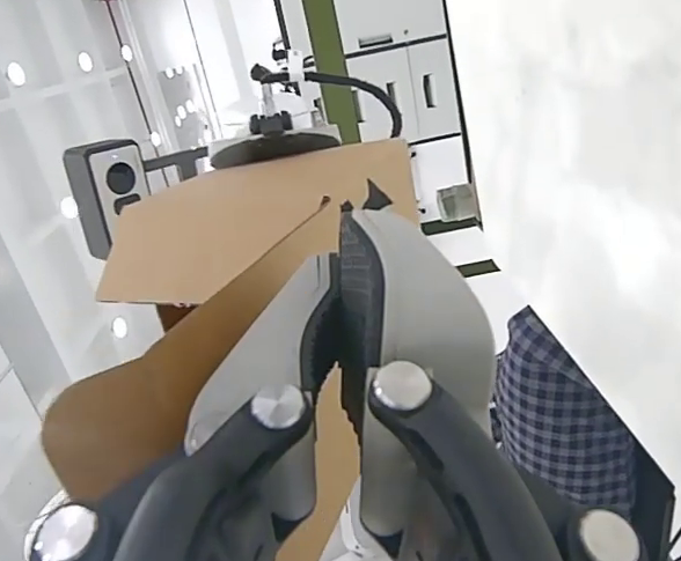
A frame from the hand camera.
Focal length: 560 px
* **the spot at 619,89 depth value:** 309 mm
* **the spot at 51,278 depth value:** 4753 mm
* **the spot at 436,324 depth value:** 96 mm
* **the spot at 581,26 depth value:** 330 mm
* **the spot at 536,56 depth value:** 409 mm
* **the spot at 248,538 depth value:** 81 mm
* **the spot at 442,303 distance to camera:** 98 mm
